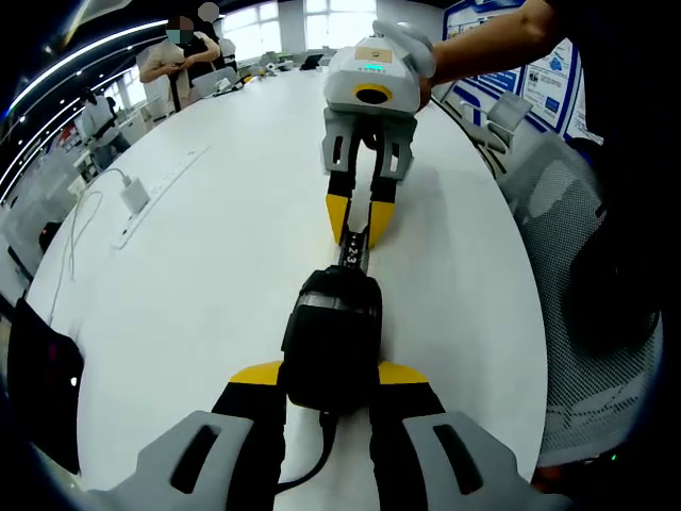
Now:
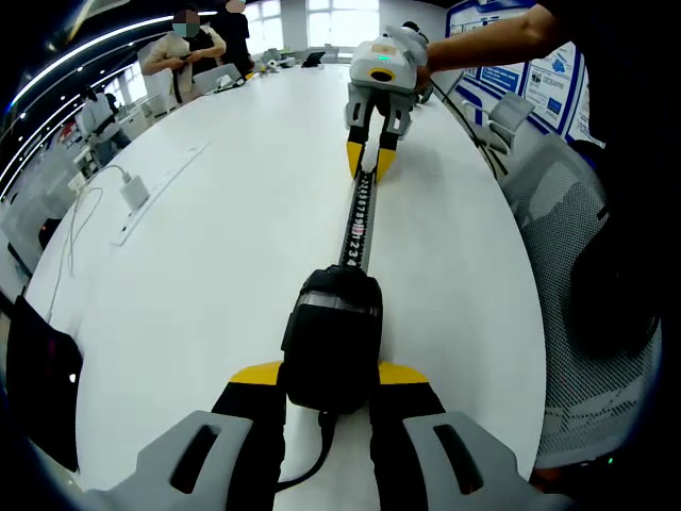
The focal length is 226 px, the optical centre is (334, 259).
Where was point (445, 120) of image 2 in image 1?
[442, 121]
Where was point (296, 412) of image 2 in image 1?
[297, 413]
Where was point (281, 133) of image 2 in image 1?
[280, 136]
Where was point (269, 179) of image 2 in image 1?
[268, 182]
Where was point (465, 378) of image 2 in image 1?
[465, 378]
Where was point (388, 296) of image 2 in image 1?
[388, 297]
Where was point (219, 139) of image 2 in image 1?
[218, 143]
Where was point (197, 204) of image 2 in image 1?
[197, 208]
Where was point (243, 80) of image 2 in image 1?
[241, 83]
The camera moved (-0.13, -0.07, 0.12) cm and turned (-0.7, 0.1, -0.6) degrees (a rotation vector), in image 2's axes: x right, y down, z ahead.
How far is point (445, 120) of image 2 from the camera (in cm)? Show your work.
Match in image 1: (442, 121)
Lens distortion: too large to triangulate
Depth: about 48.3 cm
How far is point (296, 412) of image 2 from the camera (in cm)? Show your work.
Match in image 1: (297, 413)
Lens distortion: too large to triangulate
Depth: about 14.0 cm
